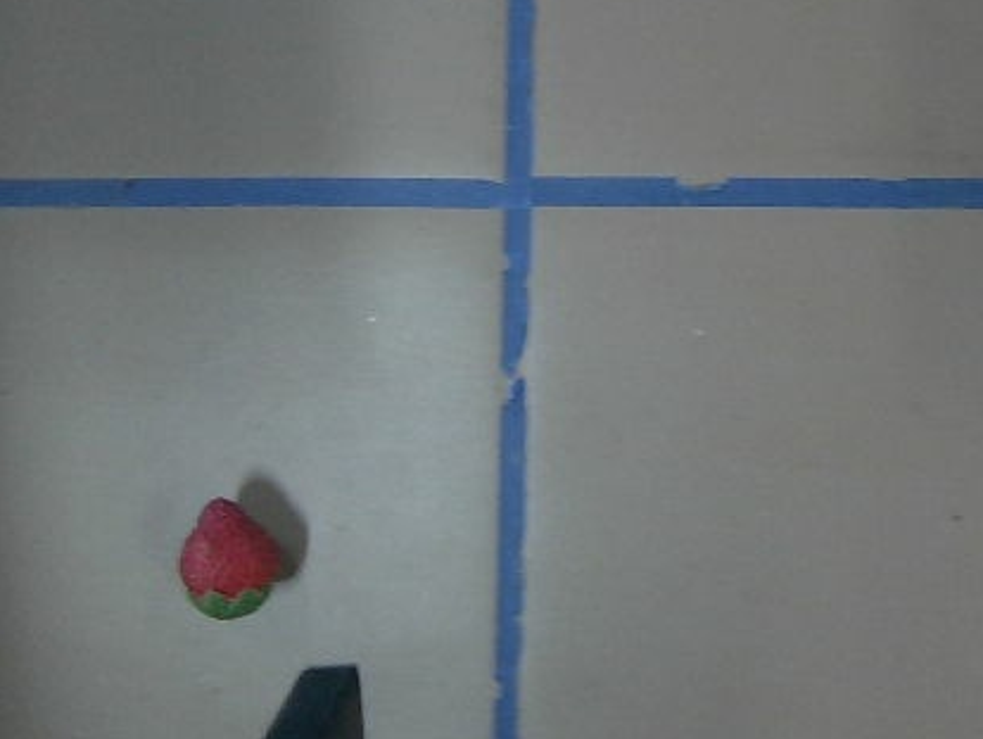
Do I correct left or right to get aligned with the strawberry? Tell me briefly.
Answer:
From what I can see, left.
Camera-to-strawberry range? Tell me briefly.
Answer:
That's 373 mm.
